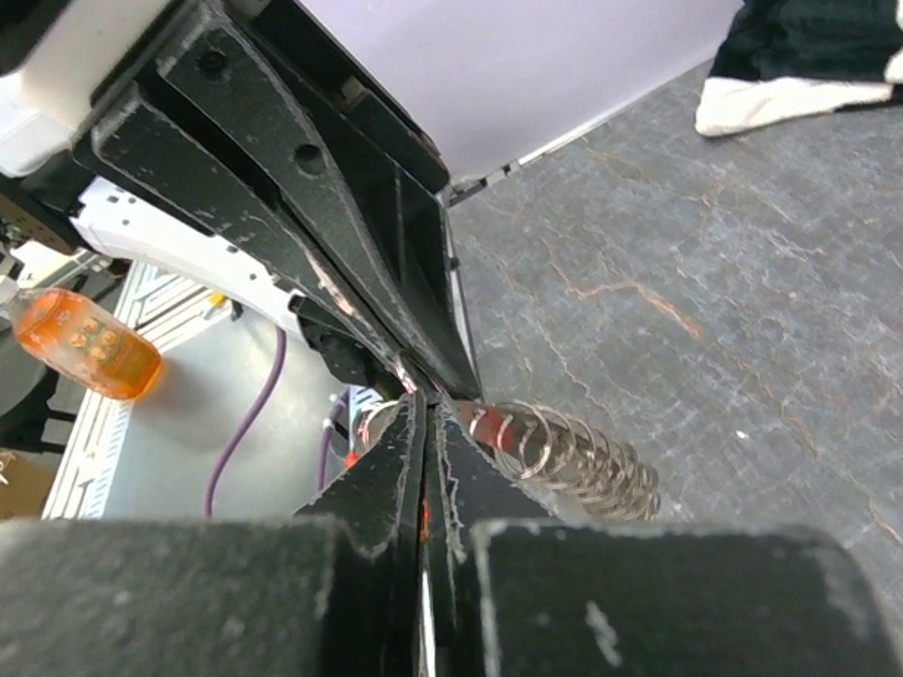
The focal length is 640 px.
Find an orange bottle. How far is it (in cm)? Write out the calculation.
Pixel: (66, 331)
Edges: (50, 366), (93, 301)
Apparent size = √((93 − 50)² + (366 − 301)²) = 78 px
Real size ≈ 8.9 cm
Distance from the camera = focal length × real size ÷ apparent size = 640 × 8.9 ÷ 78 = 73.0 cm
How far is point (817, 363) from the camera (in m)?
0.383
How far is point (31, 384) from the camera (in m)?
1.567
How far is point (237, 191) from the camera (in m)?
0.173
